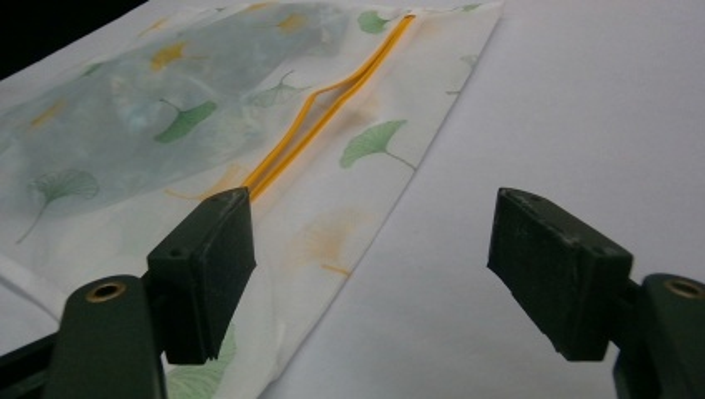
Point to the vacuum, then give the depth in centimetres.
not visible
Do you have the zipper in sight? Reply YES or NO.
YES
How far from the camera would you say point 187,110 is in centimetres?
30.2 centimetres
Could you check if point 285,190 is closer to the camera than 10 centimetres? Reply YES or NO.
NO
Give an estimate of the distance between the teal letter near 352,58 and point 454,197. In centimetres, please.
no teal letter visible
